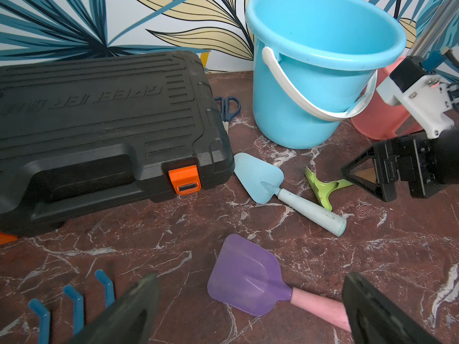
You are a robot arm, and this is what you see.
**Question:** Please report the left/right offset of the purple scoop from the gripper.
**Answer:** left: 0.5 centimetres

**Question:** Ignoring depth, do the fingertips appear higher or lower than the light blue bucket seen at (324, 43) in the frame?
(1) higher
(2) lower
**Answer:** 2

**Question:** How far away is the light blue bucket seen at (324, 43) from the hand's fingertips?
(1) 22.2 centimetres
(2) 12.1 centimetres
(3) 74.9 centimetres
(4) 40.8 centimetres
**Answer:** 4

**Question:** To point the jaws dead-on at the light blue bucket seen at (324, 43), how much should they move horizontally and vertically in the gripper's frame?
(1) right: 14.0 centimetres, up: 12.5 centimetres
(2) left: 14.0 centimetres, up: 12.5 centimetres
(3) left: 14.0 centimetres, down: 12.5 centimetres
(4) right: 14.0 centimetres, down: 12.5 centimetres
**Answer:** 1

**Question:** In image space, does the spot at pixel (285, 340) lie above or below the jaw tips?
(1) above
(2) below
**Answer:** 2

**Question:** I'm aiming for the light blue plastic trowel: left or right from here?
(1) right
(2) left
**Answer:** 1

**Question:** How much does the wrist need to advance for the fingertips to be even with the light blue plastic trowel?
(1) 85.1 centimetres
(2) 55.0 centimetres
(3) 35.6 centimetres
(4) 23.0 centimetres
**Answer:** 4

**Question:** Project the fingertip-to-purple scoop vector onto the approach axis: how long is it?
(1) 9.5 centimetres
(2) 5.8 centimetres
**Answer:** 1

